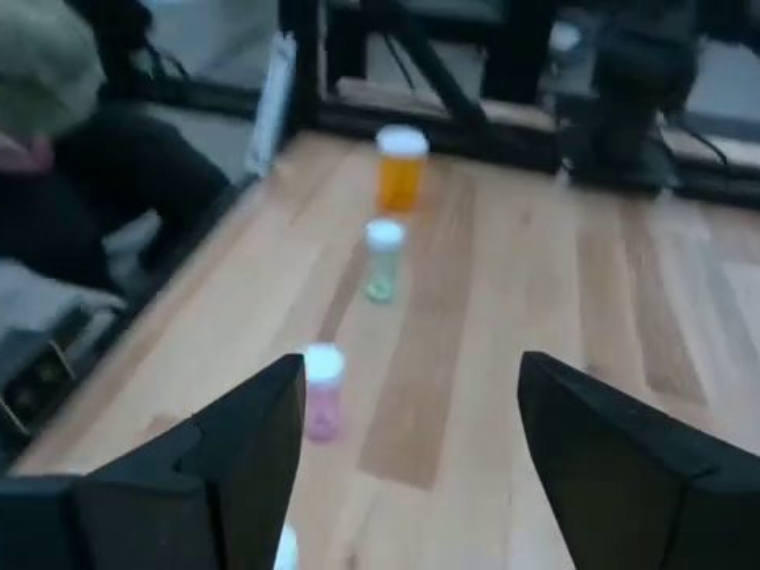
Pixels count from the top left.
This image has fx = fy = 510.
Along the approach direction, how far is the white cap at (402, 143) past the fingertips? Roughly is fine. 0.39 m.
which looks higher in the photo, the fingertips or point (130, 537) The fingertips.
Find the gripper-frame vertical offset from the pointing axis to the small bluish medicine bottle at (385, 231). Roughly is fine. 0.04 m down.
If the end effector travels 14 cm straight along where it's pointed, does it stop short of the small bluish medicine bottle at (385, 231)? Yes.
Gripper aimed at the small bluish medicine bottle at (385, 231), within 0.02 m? No.
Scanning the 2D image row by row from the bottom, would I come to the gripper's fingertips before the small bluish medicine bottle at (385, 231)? Yes.
